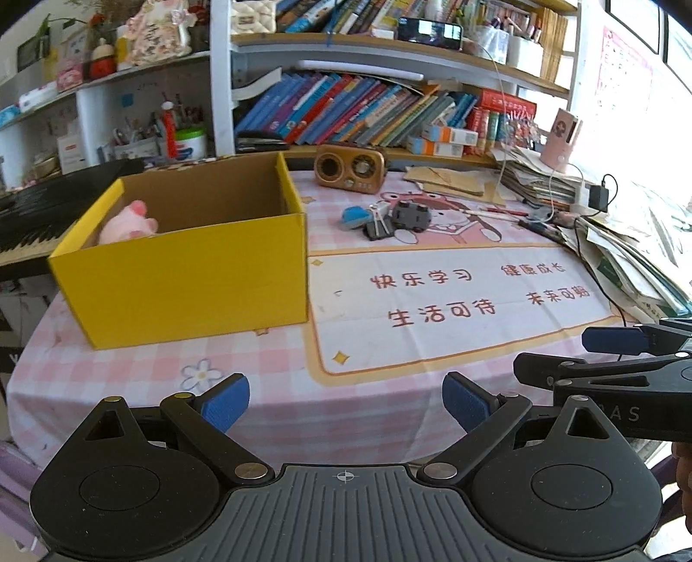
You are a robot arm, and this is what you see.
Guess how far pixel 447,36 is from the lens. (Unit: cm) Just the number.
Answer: 54.4
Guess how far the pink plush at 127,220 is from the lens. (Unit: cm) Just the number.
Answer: 28.5
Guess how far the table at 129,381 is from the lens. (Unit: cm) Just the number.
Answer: 24.4
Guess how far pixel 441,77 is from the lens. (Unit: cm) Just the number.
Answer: 76.2
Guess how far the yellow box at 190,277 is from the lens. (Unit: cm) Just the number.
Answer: 24.9
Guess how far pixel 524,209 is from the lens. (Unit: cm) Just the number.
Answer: 63.1
